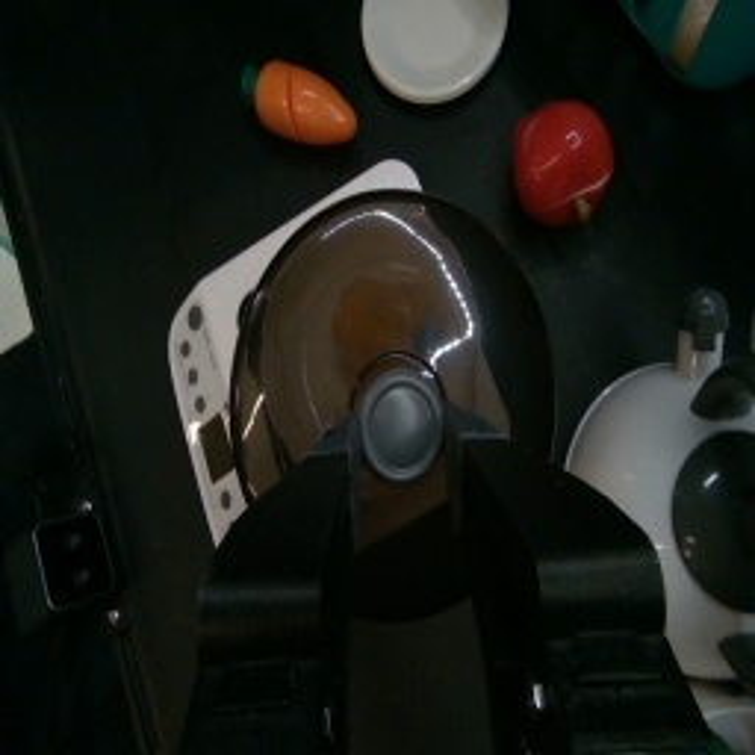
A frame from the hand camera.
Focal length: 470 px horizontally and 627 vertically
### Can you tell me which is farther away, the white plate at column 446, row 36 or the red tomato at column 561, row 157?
The white plate.

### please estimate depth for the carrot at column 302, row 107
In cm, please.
Approximately 31 centimeters.

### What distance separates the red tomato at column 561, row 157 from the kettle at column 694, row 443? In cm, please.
Approximately 13 centimeters.

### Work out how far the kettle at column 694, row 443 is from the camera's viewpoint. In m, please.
Approximately 0.21 meters.

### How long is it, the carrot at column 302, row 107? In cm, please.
Approximately 9 centimeters.

